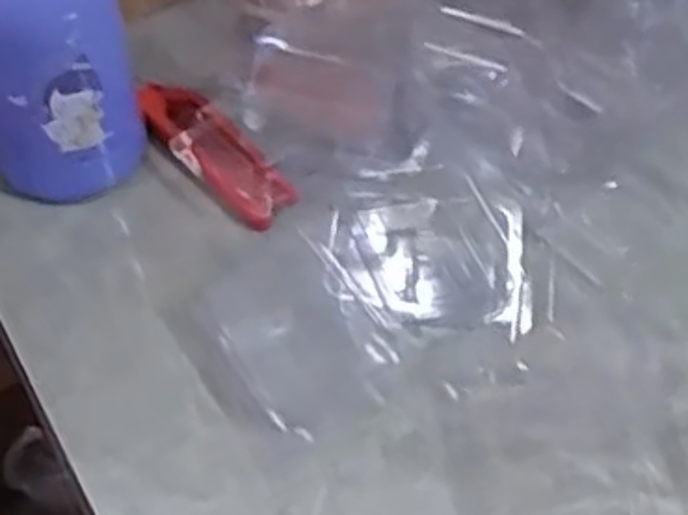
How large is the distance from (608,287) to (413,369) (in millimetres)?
105

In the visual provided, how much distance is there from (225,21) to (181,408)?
0.879ft

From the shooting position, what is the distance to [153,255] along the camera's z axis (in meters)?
0.525

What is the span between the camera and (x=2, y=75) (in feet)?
1.574

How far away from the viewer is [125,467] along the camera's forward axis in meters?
0.448

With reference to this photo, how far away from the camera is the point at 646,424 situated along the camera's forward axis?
453 millimetres

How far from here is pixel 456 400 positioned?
1.502 ft

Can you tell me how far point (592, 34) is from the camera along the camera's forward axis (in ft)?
1.792

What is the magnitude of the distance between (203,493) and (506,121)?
0.734ft

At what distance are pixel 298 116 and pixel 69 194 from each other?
121 mm

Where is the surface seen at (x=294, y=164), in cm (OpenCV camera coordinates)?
(-2.4, -4.5, 53.3)

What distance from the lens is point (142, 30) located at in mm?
648

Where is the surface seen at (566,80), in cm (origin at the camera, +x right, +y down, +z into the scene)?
(10.7, -8.5, 53.3)

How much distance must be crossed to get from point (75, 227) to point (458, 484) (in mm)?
234

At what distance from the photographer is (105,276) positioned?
1.704 feet

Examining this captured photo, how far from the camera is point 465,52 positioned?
0.523 metres

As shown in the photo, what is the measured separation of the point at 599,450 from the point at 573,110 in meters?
0.174

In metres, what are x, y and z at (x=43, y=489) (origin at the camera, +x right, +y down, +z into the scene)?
(-0.220, 0.171, 0.799)
